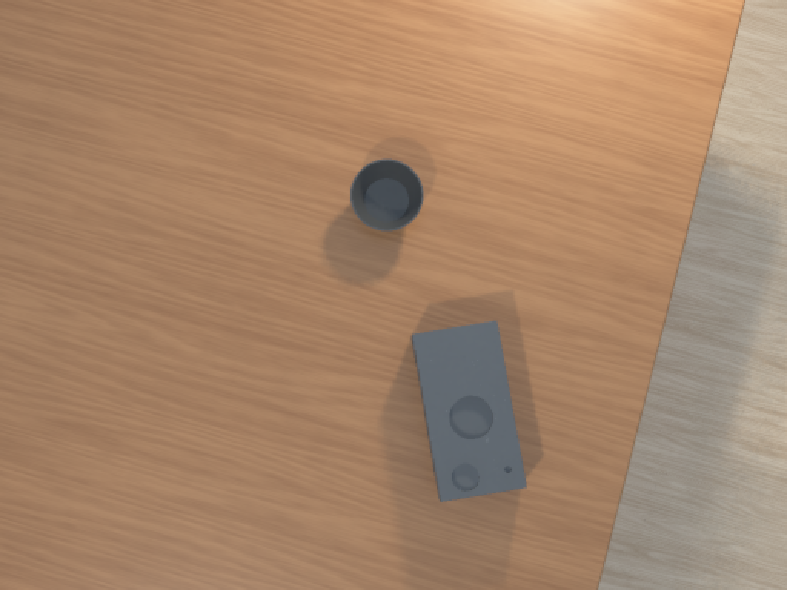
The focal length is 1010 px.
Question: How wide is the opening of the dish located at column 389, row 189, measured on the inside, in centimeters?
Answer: 6.1

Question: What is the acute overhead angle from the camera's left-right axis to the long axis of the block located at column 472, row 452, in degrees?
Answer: 80

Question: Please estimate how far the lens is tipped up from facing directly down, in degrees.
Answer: 6

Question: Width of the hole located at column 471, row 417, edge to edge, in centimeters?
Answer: 3.7

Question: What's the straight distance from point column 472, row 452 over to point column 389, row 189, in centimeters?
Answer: 24.6

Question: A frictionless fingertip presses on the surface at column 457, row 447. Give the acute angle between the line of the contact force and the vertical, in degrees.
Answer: 1

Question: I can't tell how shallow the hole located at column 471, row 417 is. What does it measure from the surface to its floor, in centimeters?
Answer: 0.5

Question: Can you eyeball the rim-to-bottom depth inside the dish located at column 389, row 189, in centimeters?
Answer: 2.3

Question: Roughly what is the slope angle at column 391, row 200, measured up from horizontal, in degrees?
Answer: 0

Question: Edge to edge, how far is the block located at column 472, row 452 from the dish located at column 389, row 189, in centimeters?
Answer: 9.3

